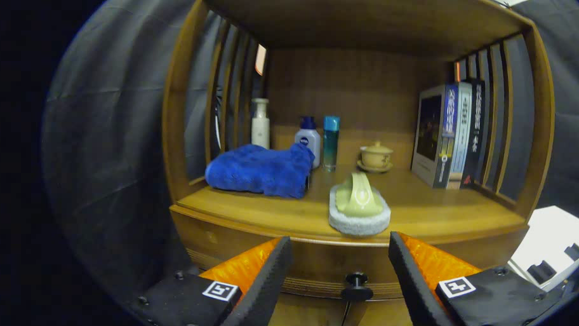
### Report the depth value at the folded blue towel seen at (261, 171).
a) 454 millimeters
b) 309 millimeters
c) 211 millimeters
b) 309 millimeters

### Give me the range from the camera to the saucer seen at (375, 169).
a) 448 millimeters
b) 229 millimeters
a) 448 millimeters

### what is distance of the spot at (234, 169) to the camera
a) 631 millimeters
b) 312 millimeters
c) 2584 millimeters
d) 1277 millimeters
b) 312 millimeters

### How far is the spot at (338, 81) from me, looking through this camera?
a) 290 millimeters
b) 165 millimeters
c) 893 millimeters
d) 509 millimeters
d) 509 millimeters

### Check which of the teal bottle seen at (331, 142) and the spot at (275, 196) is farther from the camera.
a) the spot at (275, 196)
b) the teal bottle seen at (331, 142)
b) the teal bottle seen at (331, 142)

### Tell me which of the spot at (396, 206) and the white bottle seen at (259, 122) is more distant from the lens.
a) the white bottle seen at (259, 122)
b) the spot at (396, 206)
a) the white bottle seen at (259, 122)

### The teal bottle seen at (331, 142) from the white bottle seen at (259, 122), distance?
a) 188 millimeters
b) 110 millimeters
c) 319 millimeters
a) 188 millimeters

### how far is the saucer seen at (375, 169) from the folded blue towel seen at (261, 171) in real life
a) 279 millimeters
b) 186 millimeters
a) 279 millimeters

